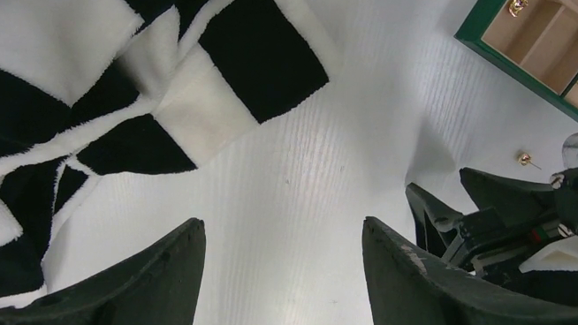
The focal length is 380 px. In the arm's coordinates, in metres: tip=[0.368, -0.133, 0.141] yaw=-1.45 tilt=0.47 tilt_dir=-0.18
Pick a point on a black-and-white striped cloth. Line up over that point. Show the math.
Black-and-white striped cloth: at (97, 69)
Spot straight below the gripper: (256, 129)
Offset right in the picture ≈ -0.073 m
Offset up in the picture ≈ 0.053 m
Picture right, in the arm's axes = (cos(yaw), sin(yaw)) = (cos(-1.45), sin(-1.45)) = (0.121, -0.993)
Picture up, in the arm's axes = (-sin(yaw), cos(yaw)) = (0.993, 0.121)
Move = offset right · picture right + offset up · picture up = -0.073 · (0.121, -0.993) + 0.053 · (0.993, 0.121) = (0.044, 0.079) m
Target = tip + move = (0.368, -0.133) + (0.044, 0.079) = (0.412, -0.054) m
Length of the move = √(0.044² + 0.079²) = 0.090 m
Lined up before moving (within 0.02 m)? 0.090 ≥ 0.02, so no
